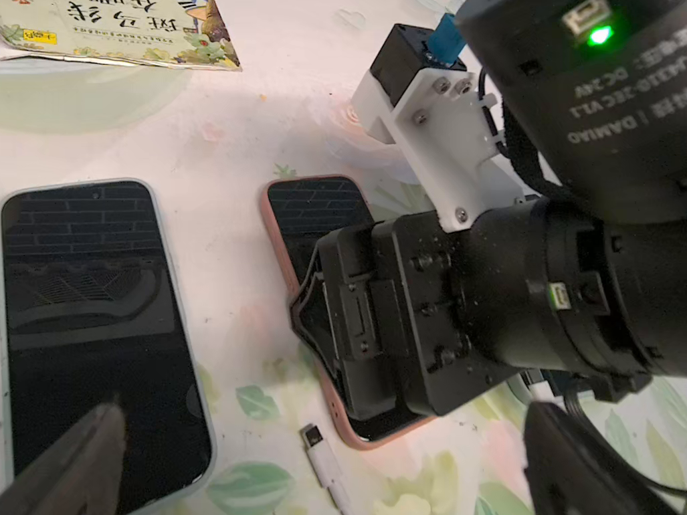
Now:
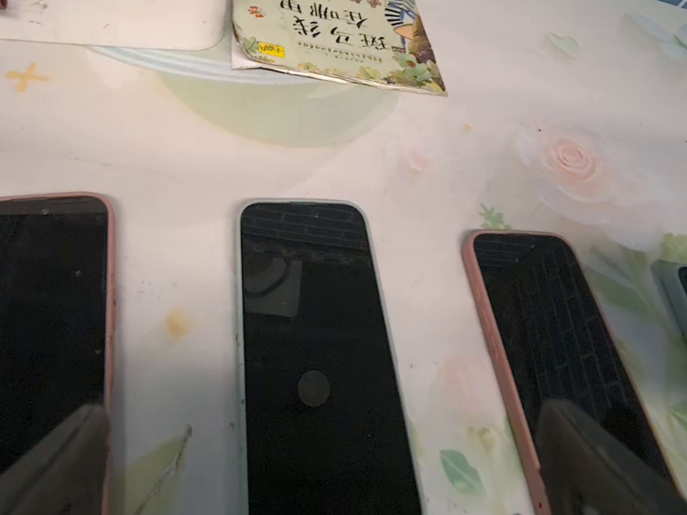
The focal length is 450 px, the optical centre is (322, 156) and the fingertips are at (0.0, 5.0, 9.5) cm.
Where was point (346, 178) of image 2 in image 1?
[133, 157]
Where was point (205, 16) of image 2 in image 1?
out of view
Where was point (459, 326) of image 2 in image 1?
[257, 274]
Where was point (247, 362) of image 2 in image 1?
[12, 356]
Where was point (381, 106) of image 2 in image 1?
[173, 85]
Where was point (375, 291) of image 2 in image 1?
[163, 258]
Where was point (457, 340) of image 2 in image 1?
[253, 288]
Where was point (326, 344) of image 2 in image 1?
[109, 320]
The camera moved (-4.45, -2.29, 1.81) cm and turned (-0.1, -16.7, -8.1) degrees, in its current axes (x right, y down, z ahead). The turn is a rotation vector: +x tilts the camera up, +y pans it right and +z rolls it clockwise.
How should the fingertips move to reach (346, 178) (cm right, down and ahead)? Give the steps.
In image 1: (133, 157)
Lens distortion: small
Without the rotation = (133, 157) rotated by (0.1, 16.7, 8.1) degrees = (275, 140)
Shift in x = 275 − 346 = -71 px
Pixels from centre = 275 − 322 = -47 px
Depth = (focal length × move right − pixels from centre × move ahead) ÷ shift = (450 × (-4.45) − (-47) × 1.81) ÷ (-71) = (-2002.5 − (-85.07)) ÷ (-71) = -1917.43 ÷ (-71) = 27.0 cm
Right of the camera = (x − centre x) × depth ÷ focal length = (346 − 322) × 27.0 ÷ 450 = 1.4 cm
Down from the camera = (y − centre y) × depth ÷ focal length = (178 − 156) × 27.0 ÷ 450 = 1.3 cm
Offset = (right, down, depth) − fingertips = (1.4, 1.3, 27.0) − (0.0, 5.0, 9.5) = (1.4, -3.7, 17.5) cm
Between the fingers? no
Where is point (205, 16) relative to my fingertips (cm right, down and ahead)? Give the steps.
In image 1: out of view, so can't triangulate
Depth ≈ 29.5 cm
Right of the camera ≈ -7.7 cm
Down from the camera ≈ -8.6 cm
Offset = (right, down, depth) − fingertips = (-7.7, -8.6, 29.5) − (0.0, 5.0, 9.5) = (-7.7, -13.6, 20.0) cm
Between the fingers? no
